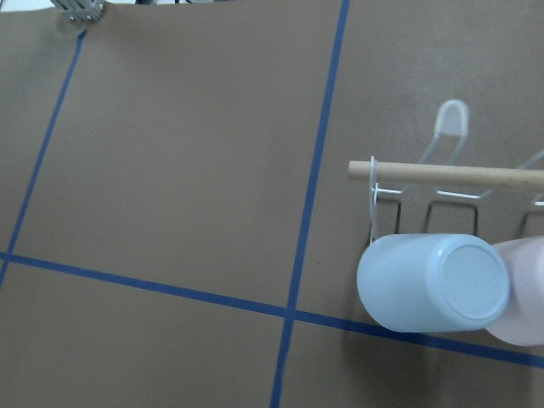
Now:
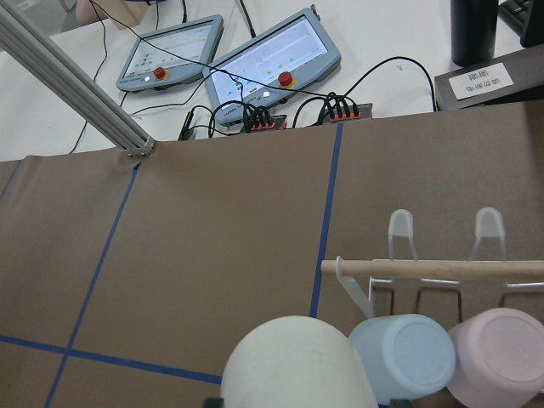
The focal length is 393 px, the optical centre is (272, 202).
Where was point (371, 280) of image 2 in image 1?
[377, 189]
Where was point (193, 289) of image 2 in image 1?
[160, 190]
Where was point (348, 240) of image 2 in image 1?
[351, 141]
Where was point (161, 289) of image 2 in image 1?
[121, 189]
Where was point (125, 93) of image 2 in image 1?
out of view
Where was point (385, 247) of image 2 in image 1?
[395, 152]
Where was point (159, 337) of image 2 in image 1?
[120, 244]
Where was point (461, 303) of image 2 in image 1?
[478, 221]
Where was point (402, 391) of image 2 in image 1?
[442, 325]
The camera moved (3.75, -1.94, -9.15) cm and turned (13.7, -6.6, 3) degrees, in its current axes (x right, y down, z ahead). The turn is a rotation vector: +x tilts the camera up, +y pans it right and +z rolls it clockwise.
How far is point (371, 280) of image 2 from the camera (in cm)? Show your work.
Match in image 1: (377, 189)
Lens distortion: small
With the camera's turn undone = (377, 189) rotated by (-13.7, 6.6, -3) degrees = (432, 278)
Shift in x = 432 - 371 = 61 px
Pixels from centre = 432 - 272 = 160 px
Depth = (focal length * move right - pixels from centre * move ahead) / shift = (393 * 3.75 - 160 * (-9.15)) / 61 = (1473.75 - (-1464)) / 61 = 2937.75 / 61 = 48.2 cm
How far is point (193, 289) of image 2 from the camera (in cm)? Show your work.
Match in image 1: (160, 190)
Lens distortion: small
With the camera's turn undone = (160, 190) rotated by (-13.7, 6.6, -3) degrees = (208, 289)
Shift in x = 208 - 193 = 15 px
Pixels from centre = 208 - 272 = -64 px
Depth = (focal length * move right - pixels from centre * move ahead) / shift = (393 * 3.75 - (-64) * (-9.15)) / 15 = (1473.75 - 585.6) / 15 = 888.15 / 15 = 59.2 cm
